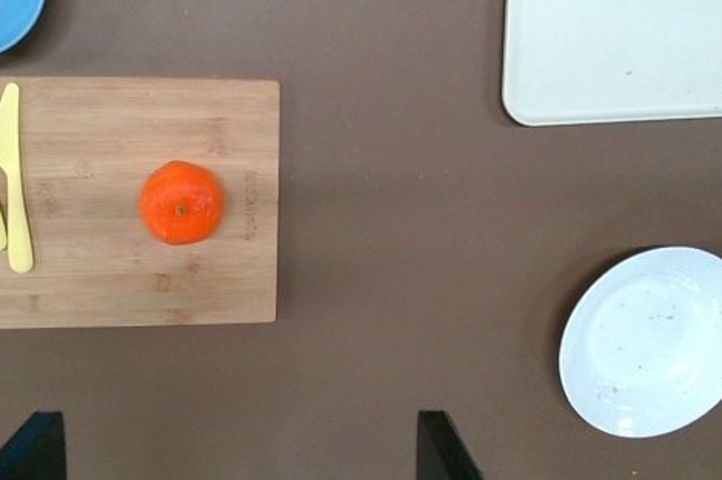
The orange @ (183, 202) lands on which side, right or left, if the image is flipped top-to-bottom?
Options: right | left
left
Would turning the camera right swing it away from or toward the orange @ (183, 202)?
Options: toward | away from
away from
